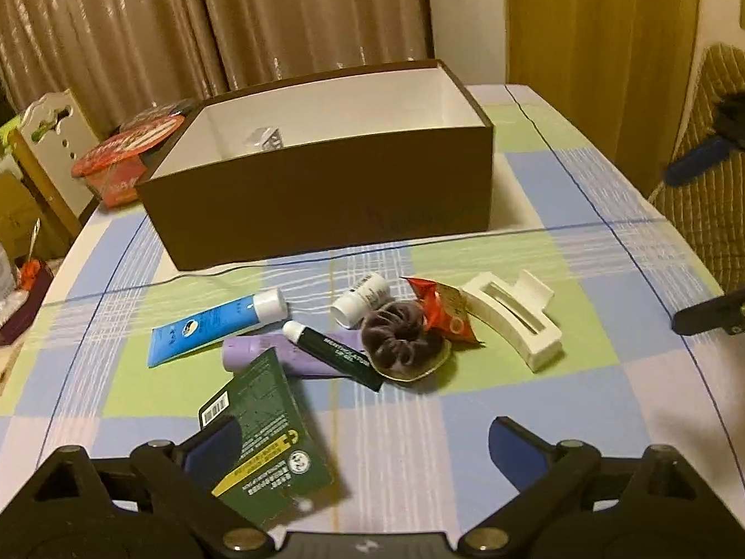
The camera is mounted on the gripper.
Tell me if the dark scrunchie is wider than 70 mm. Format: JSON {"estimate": false}
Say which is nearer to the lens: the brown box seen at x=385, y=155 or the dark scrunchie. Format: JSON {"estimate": "dark scrunchie"}
